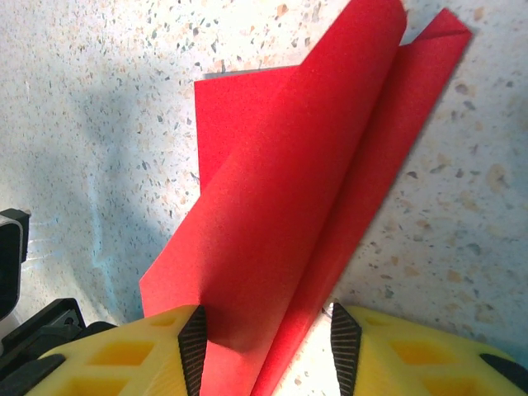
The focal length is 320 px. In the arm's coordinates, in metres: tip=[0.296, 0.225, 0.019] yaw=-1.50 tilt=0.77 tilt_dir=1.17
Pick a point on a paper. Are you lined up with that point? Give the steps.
Paper: pixel (313, 165)
Spot straight below the gripper: (270, 321)
Error right in the picture ≈ 0.015 m
Error up in the picture ≈ 0.045 m
Picture right, in the arm's axes = (cos(yaw), sin(yaw)) = (cos(-1.50), sin(-1.50)) = (0.071, -0.997)
Picture up, in the arm's axes = (-sin(yaw), cos(yaw)) = (0.997, 0.071)
Move = error right × picture right + error up × picture up = 0.015 × (0.071, -0.997) + 0.045 × (0.997, 0.071) = (0.046, -0.012) m
New position = tip + move = (0.296, 0.225) + (0.046, -0.012) = (0.342, 0.213) m
Distance to move = √(0.046² + (-0.012)²) = 0.048 m
Lined up (within 0.02 m)? 0.048 ≥ 0.02, so no
